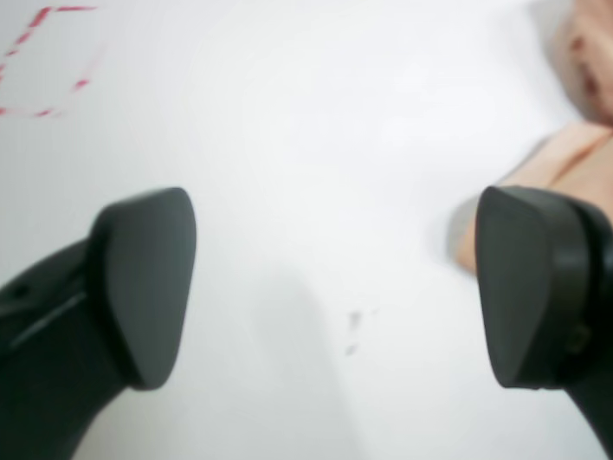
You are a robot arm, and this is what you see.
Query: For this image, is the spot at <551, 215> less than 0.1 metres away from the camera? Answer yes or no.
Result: Yes
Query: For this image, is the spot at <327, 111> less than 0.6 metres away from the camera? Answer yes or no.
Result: Yes
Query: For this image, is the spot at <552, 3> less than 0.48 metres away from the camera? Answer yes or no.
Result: Yes
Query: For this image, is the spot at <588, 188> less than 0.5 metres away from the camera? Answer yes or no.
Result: Yes
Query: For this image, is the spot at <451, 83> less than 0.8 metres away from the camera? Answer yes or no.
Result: Yes
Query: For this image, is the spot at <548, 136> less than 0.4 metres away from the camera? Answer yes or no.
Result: Yes
